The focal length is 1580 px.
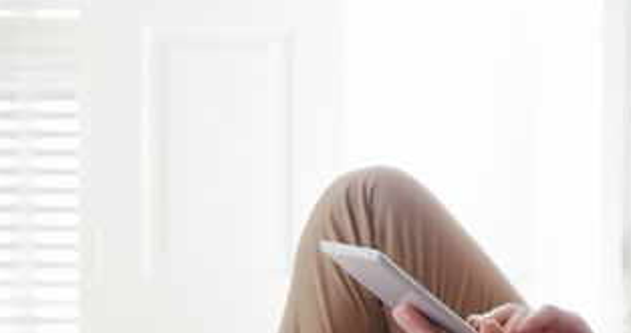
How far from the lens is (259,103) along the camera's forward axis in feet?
12.3

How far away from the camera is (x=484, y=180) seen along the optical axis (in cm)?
472

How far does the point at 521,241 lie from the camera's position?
4720mm

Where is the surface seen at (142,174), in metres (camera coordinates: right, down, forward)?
(-0.41, 0.02, 3.78)

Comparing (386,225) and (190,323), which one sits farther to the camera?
(190,323)

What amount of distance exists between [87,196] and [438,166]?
1280 mm

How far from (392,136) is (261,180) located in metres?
1.00

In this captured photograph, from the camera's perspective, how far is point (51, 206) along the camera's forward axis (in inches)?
151

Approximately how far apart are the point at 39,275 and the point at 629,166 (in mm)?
1435

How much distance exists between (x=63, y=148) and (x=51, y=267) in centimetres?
29

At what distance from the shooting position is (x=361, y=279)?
1509 millimetres

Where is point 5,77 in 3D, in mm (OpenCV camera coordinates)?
(-743, -212, 3839)

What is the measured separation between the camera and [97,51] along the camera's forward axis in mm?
3779

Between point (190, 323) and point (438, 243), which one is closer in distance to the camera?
point (438, 243)

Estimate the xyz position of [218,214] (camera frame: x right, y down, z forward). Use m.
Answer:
(-0.23, 0.11, 3.77)

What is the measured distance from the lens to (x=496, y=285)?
5.48ft

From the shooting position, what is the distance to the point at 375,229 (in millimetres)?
1688

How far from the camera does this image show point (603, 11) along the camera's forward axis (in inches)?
139

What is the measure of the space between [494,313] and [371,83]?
10.7 feet

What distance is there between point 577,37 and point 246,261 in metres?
1.11

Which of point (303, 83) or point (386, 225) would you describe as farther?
point (303, 83)
